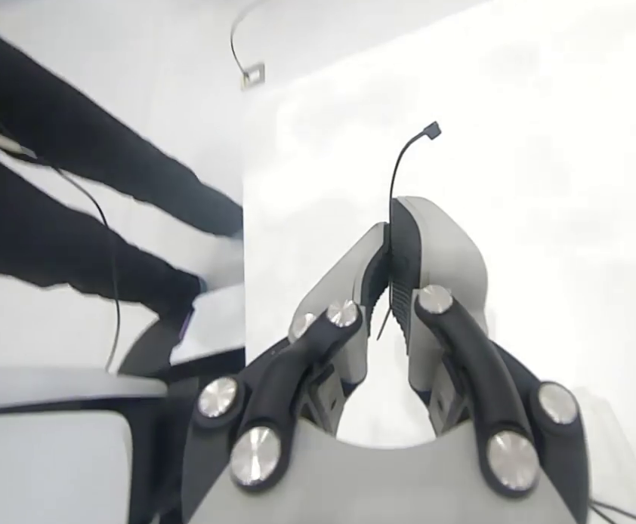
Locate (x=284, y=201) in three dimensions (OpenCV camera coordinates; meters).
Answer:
(-0.035, -0.071, 0.398)

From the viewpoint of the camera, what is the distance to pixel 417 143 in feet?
1.09

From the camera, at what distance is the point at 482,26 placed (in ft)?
1.05

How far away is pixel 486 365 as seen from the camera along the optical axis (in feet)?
0.22

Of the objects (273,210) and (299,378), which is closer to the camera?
(299,378)

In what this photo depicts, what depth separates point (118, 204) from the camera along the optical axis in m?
1.56

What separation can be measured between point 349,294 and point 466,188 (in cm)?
25.2

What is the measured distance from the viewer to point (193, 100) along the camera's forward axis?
1595 millimetres

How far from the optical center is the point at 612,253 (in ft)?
0.75

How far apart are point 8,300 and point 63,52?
1.46 m

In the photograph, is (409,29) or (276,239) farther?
(409,29)

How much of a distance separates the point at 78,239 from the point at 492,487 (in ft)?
2.84

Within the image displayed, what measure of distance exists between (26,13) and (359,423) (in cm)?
354.3

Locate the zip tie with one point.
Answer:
[433,131]

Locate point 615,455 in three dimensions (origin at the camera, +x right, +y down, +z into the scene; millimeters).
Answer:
(204, 133, 212)

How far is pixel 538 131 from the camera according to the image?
274 mm

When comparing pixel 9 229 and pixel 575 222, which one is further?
pixel 9 229

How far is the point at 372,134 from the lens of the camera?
36.0cm
